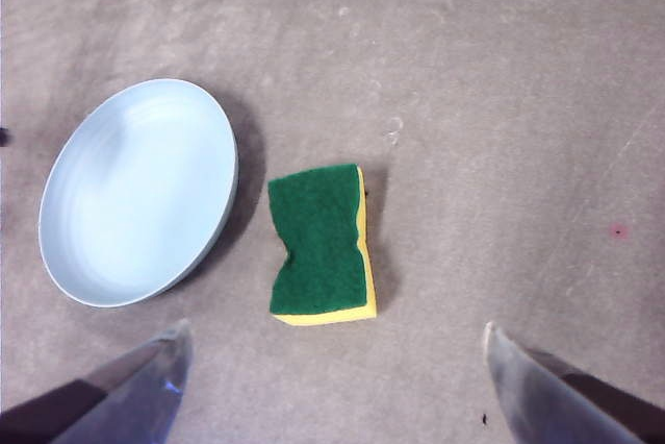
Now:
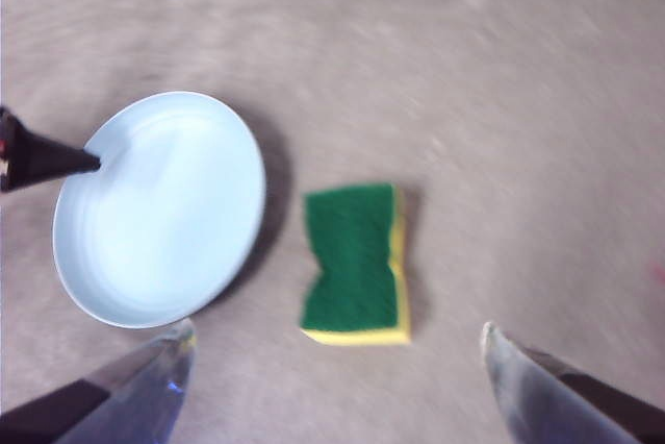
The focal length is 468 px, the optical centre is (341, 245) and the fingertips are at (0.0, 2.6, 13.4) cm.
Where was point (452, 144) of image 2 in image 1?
[413, 121]
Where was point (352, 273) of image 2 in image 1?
[319, 255]
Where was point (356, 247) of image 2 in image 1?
[322, 229]
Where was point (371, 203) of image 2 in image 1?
[335, 185]
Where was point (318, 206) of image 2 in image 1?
[284, 191]
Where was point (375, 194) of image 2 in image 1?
[339, 176]
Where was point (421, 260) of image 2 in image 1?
[387, 236]
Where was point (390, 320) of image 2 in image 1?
[358, 298]
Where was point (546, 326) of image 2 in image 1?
[511, 292]
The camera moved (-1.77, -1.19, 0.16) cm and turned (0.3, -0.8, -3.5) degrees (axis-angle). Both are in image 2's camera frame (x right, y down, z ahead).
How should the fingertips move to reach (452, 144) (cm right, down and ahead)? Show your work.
In image 1: (413, 121)
Lens distortion: small
Corrected for the turn = (413, 121) rotated by (-0.3, 0.8, 3.5) degrees = (427, 128)
Disparity in x = 427 - 452 = -25 px
Pixels from centre = 427 - 341 = 86 px
Depth = (focal length * move right - pixels from centre * move ahead) / disparity = (468 * (-1.77) - 86 * 0.16) / (-25) = (-828.36 - 13.76) / (-25) = -842.12 / (-25) = 33.7 cm
Right of the camera = (x - centre x) * depth / focal length = (452 - 341) * 33.7 / 468 = 8.0 cm
Down from the camera = (y - centre y) * depth / focal length = (144 - 245) * 33.7 / 468 = -7.3 cm
From the fingertips = (right, down, depth) - fingertips = (8.0, -7.3, 33.7) - (0.0, 2.6, 13.4) = (8.0, -9.9, 20.3) cm
Between the fingers? no
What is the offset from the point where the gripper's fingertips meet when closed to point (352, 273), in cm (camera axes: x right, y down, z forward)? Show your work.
In image 1: (319, 255)
Lens distortion: small
Corrected for the turn = (319, 255) rotated by (-0.3, 0.8, 3.5) degrees = (325, 256)
Disparity in x = 325 - 352 = -27 px
Pixels from centre = 325 - 341 = -16 px
Depth = (focal length * move right - pixels from centre * move ahead) / disparity = (468 * (-1.77) - (-16) * 0.16) / (-27) = (-828.36 - (-2.56)) / (-27) = -825.8 / (-27) = 30.6 cm
Right of the camera = (x - centre x) * depth / focal length = (352 - 341) * 30.6 / 468 = 0.7 cm
Down from the camera = (y - centre y) * depth / focal length = (273 - 245) * 30.6 / 468 = 1.8 cm
From the fingertips = (right, down, depth) - fingertips = (0.7, 1.8, 30.6) - (0.0, 2.6, 13.4) = (0.7, -0.8, 17.2) cm
Between the fingers? no
